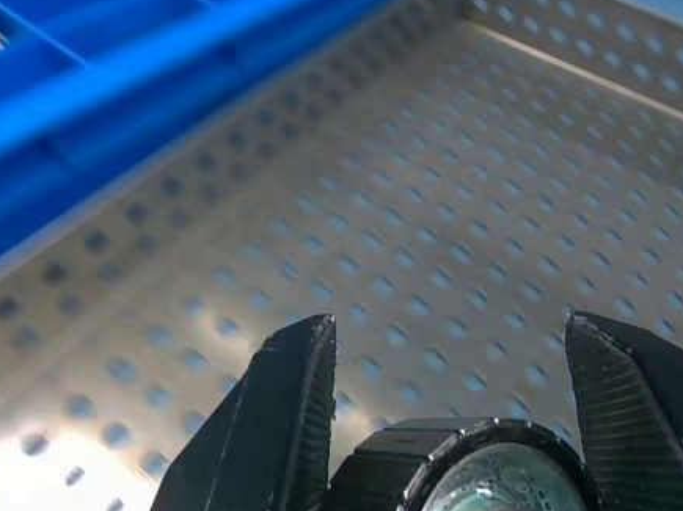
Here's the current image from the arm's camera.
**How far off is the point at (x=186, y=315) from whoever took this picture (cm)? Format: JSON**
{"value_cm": 21.9}

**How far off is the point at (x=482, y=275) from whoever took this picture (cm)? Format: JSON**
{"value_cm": 24.2}

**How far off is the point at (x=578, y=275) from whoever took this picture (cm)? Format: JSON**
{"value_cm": 24.7}

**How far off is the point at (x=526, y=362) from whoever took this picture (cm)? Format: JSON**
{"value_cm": 21.7}

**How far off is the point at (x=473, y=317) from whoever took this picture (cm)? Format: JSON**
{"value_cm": 22.9}

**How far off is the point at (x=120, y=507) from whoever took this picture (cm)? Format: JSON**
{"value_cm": 17.8}

